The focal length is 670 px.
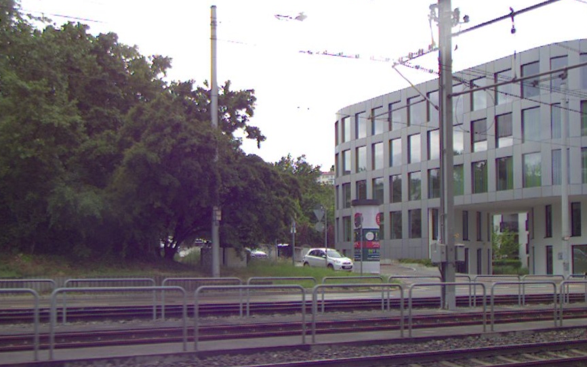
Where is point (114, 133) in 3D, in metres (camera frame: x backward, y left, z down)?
(-28.26, 7.70, -2.10)

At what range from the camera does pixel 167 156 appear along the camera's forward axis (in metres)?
27.0

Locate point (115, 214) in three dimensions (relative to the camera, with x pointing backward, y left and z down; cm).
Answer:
(-2695, 737, 123)

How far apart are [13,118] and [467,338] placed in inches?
748

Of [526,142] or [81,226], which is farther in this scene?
[526,142]

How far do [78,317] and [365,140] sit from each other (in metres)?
59.6

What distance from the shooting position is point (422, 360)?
1027 centimetres

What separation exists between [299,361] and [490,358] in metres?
3.37

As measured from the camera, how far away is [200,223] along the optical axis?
31.2 m

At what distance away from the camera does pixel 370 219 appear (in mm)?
36860

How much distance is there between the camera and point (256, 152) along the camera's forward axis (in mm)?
30491

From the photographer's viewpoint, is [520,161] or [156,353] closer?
[156,353]

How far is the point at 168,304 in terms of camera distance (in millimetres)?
17320

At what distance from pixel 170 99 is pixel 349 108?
155 ft

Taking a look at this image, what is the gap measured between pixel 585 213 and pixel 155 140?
45068 mm

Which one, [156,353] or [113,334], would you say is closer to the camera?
[156,353]

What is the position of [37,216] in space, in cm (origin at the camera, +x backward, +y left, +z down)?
(-2607, 1037, 125)

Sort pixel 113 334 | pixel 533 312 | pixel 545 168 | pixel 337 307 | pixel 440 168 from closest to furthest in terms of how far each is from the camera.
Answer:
pixel 113 334
pixel 533 312
pixel 337 307
pixel 440 168
pixel 545 168

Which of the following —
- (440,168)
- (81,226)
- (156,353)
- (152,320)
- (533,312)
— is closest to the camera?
(156,353)

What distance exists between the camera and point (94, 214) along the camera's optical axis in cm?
2780

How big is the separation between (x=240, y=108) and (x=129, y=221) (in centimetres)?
736

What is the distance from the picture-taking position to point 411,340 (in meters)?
11.7

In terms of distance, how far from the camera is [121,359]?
8725 millimetres
